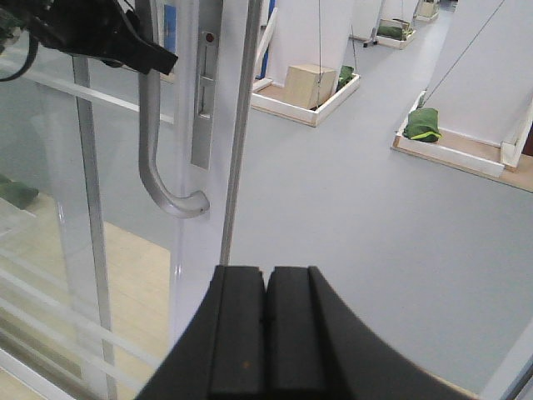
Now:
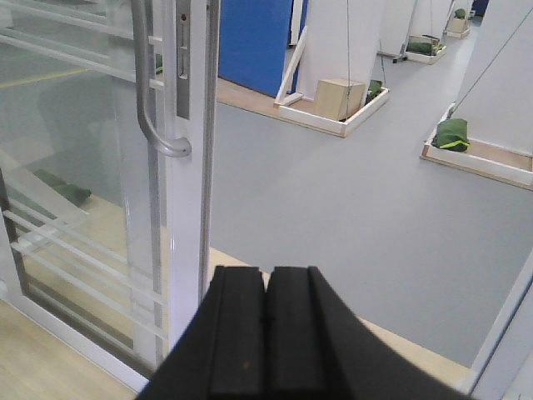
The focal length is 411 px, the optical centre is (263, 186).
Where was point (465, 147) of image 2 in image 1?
[436, 138]
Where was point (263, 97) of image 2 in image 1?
hidden
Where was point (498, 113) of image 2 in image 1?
[468, 103]
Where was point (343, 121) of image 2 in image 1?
[314, 109]
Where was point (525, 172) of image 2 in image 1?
[494, 163]
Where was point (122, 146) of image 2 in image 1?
[51, 163]
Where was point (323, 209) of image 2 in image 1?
[294, 205]
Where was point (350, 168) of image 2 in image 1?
[321, 160]
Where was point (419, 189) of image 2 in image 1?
[391, 182]
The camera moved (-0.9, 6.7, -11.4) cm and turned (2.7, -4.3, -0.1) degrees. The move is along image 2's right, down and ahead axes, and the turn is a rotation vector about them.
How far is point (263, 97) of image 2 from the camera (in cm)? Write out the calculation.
Match in image 1: hidden, so can't triangulate
Depth ~ 344.4 cm
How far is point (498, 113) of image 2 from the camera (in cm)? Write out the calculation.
Match in image 1: (468, 103)
Lens distortion: small
With the camera's turn undone = (468, 103) rotated by (-2.7, 4.3, 0.1) degrees = (506, 120)
Parallax in x = 506 - 498 = 8 px, too small to triangulate
Depth ~ 281.5 cm
